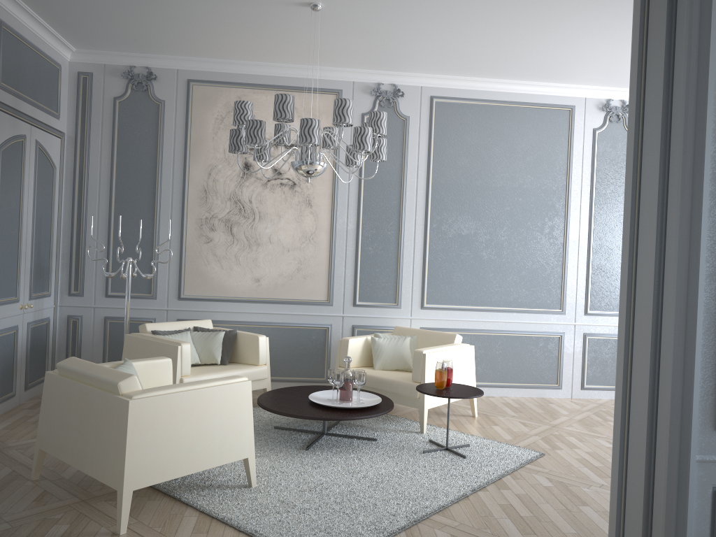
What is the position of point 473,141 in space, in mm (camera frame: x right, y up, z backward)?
(1005, 1008, -5385)

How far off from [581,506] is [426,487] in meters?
0.76

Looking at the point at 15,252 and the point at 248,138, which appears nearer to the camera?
the point at 248,138

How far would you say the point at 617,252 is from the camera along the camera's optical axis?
5.51m

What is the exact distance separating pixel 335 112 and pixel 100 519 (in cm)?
233

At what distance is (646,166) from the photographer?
193 cm

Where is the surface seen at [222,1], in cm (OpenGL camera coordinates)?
(-85, 161, -391)

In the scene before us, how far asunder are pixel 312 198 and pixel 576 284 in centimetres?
244

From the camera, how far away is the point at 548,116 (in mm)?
5443

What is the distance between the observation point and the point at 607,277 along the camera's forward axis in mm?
5507

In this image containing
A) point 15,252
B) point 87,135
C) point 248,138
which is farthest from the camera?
point 87,135

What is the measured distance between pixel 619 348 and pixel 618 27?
2.82 metres

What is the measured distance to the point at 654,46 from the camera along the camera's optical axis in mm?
1908

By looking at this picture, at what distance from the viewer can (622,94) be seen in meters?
5.48

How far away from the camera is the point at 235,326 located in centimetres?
523

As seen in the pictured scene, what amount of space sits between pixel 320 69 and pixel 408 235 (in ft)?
5.20

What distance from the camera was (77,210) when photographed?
510cm

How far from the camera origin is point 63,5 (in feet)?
13.5

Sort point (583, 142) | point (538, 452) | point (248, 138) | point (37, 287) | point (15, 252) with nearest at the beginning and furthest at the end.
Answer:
point (248, 138), point (538, 452), point (15, 252), point (37, 287), point (583, 142)

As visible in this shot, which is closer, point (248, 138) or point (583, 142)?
point (248, 138)

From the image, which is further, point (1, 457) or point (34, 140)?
point (34, 140)

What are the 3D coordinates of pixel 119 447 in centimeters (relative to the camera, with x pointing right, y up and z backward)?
(-99, -79, -259)

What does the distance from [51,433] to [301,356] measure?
2.49 meters
